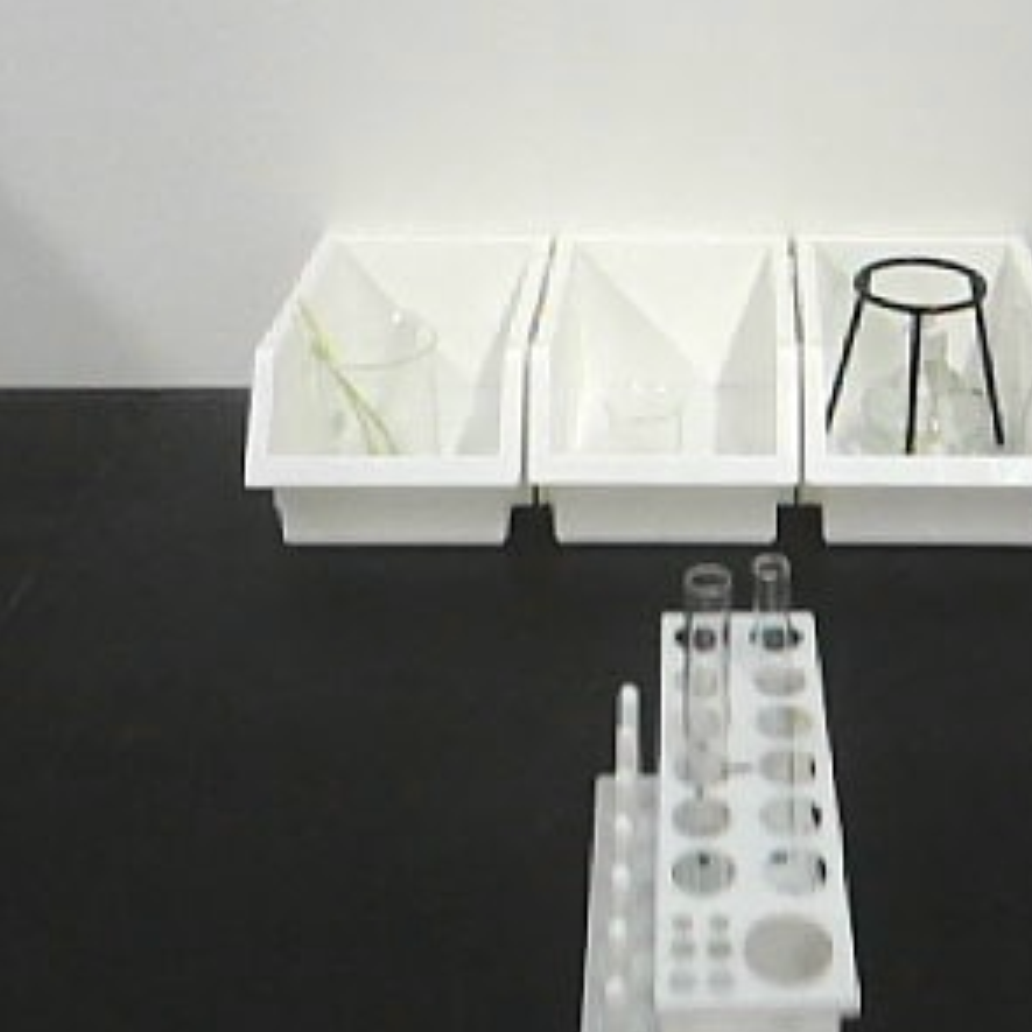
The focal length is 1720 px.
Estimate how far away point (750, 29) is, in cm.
110.1
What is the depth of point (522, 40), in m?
1.101
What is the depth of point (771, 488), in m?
0.989
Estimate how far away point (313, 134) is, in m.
1.126
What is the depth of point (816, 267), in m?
1.141
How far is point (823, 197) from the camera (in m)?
1.150
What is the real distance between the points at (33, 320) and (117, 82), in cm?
18.8
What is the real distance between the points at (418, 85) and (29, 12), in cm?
25.1
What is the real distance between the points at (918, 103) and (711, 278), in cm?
17.9
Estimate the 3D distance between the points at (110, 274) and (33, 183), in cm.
7.7
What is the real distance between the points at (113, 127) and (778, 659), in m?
0.645
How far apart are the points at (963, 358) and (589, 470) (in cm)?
30.9
